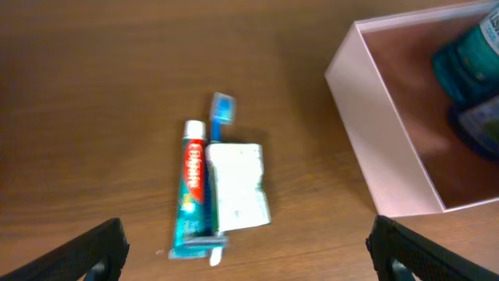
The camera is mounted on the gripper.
- Tell me how far into the scene the blue Listerine bottle at (x=466, y=59) sits, measured from the camera. Tell me briefly.
- Its depth is about 0.300 m.
- how much sideways and how much vertical for the gripper to target the blue Listerine bottle at (x=466, y=59)
Tell me briefly.
- Move 0.259 m right and 0.027 m up.
